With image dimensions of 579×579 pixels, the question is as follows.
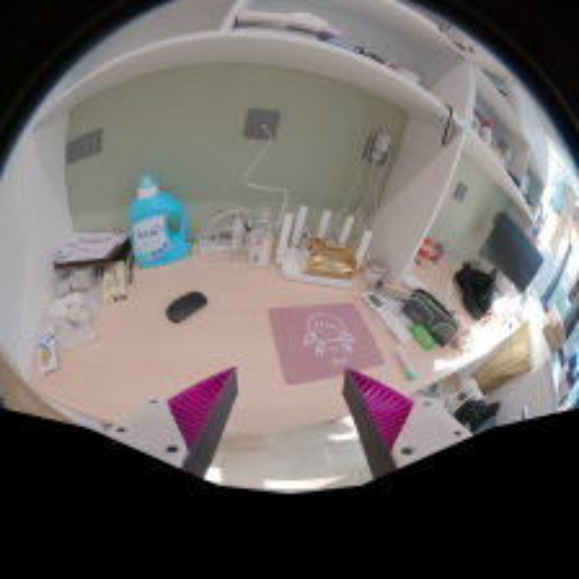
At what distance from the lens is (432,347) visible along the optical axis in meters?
0.56

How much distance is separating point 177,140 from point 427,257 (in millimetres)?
1074

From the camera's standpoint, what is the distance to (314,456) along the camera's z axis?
907mm

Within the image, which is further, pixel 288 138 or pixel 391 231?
pixel 391 231

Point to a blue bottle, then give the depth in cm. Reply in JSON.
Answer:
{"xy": [158, 226], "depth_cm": 52.4}

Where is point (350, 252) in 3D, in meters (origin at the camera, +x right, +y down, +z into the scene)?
(0.173, -0.105, 0.628)

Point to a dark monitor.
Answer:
(513, 254)

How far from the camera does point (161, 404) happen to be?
0.296 ft

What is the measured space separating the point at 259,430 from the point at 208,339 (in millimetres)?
227

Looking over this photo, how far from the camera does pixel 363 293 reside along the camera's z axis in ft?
2.29

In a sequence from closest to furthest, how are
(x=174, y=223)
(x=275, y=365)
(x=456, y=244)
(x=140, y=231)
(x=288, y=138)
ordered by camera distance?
(x=275, y=365) → (x=140, y=231) → (x=288, y=138) → (x=174, y=223) → (x=456, y=244)

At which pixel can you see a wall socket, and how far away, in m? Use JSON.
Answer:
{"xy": [262, 122], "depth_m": 0.492}

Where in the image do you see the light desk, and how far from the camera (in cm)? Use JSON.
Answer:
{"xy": [246, 389], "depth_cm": 41.1}

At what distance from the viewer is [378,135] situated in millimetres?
546

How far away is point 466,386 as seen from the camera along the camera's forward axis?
3.923ft

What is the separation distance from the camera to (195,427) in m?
0.08

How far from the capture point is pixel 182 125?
440mm

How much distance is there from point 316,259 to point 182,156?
50.0 cm

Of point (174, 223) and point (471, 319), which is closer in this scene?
point (174, 223)

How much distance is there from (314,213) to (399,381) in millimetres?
584

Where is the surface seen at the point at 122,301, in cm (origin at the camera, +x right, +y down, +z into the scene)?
(-44.9, 3.3, 48.3)
